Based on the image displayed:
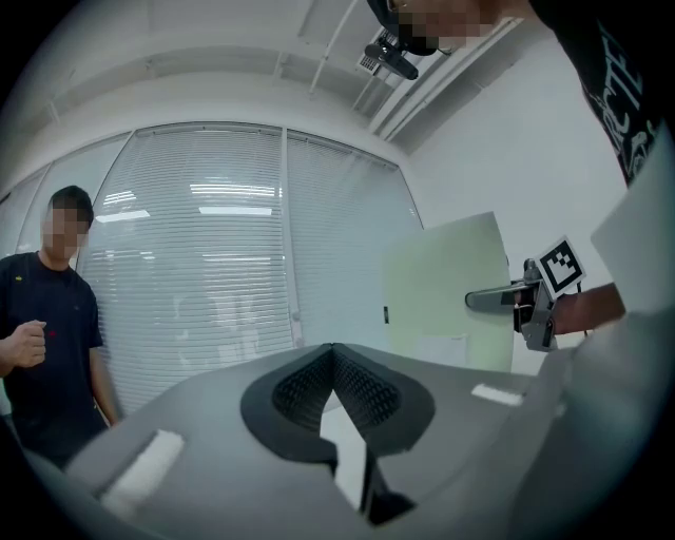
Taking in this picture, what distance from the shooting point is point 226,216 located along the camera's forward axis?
59.4 centimetres

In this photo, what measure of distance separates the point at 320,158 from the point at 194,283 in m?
1.01

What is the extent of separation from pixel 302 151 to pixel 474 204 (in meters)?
1.41

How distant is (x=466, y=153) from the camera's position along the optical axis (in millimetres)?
1063

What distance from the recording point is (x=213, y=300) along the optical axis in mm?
501

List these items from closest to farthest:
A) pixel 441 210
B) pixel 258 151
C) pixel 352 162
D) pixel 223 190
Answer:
pixel 223 190 < pixel 258 151 < pixel 352 162 < pixel 441 210

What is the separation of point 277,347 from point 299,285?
10.44 inches

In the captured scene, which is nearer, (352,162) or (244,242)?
(244,242)

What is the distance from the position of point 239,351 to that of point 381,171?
154.2 cm

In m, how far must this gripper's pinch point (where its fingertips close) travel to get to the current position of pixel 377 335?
0.74

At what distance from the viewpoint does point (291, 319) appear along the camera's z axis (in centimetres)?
60.3

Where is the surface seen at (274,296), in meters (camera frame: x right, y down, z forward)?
(-0.251, 0.113, 0.606)

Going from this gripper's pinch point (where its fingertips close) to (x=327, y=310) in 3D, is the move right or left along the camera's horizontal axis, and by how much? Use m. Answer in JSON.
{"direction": "left", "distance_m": 0.053}

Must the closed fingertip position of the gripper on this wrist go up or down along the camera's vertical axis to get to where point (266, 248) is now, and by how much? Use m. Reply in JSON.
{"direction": "up", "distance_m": 0.140}

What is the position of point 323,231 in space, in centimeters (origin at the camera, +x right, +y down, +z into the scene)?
(-7.2, -18.9, 78.9)

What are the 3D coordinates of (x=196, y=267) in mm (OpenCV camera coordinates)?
(-544, -5, 497)

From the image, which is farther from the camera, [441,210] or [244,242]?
[441,210]

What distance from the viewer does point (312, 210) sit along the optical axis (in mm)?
797

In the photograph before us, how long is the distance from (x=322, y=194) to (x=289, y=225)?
298mm

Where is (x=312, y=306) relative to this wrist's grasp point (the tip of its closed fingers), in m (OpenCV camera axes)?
(-0.114, 0.107, 0.553)

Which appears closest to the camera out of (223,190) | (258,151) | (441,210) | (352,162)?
(223,190)

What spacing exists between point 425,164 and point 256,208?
1.78m

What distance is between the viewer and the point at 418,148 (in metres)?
1.51

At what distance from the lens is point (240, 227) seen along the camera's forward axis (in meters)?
0.61

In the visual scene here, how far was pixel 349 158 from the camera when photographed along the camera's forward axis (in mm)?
1079

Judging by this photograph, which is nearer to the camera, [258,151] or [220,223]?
[220,223]

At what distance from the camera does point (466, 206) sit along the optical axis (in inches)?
43.06
